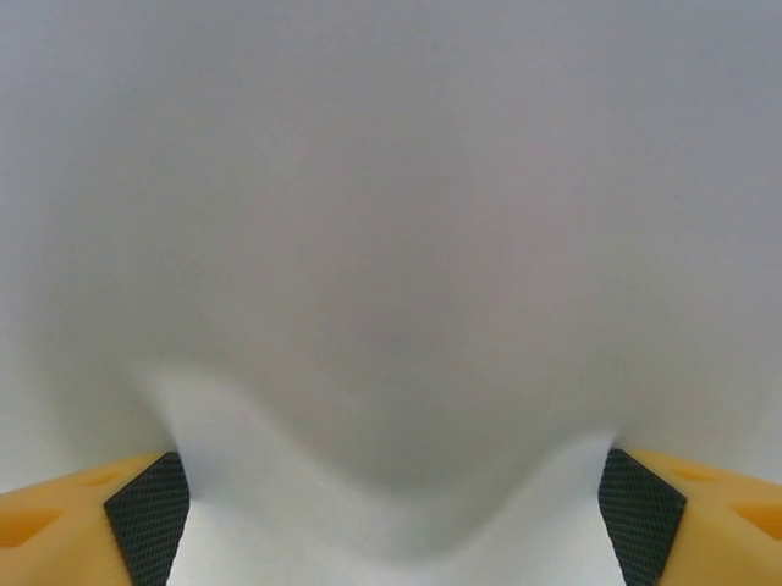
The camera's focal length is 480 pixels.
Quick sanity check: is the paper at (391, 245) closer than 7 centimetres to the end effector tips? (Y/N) Y
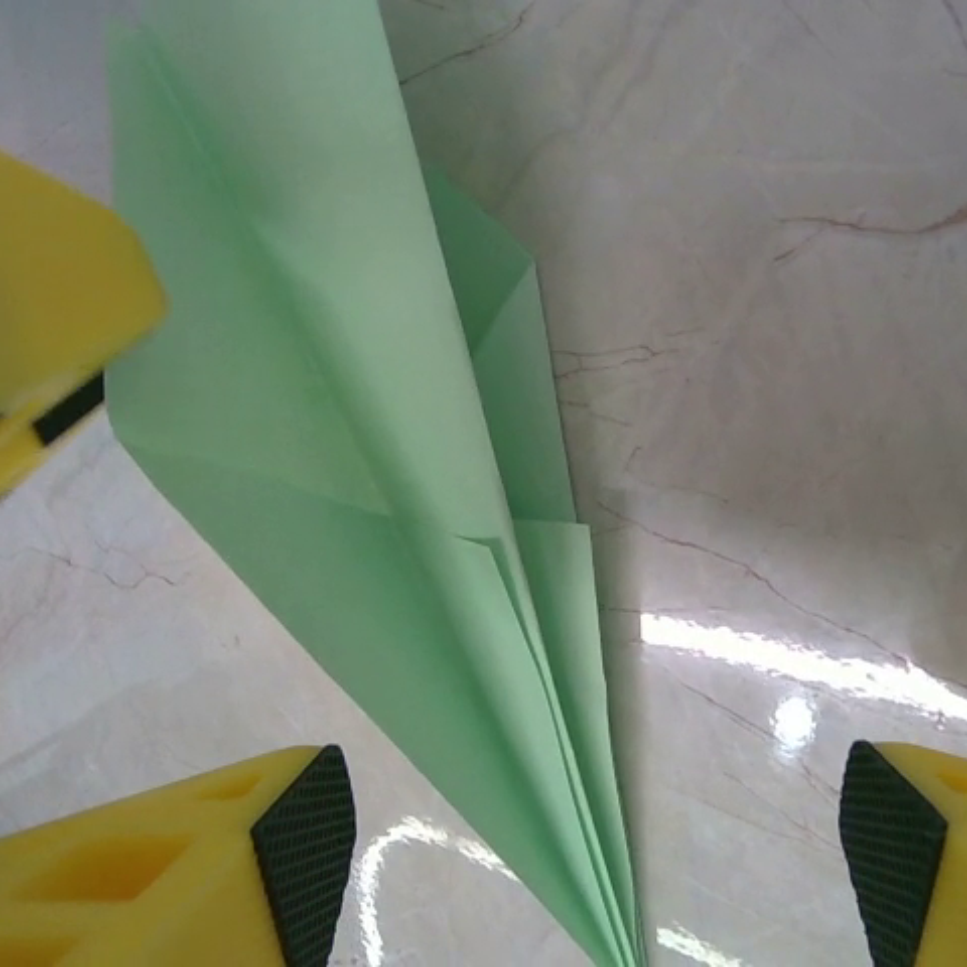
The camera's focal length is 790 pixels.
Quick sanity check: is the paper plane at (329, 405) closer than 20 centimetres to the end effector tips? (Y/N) Y
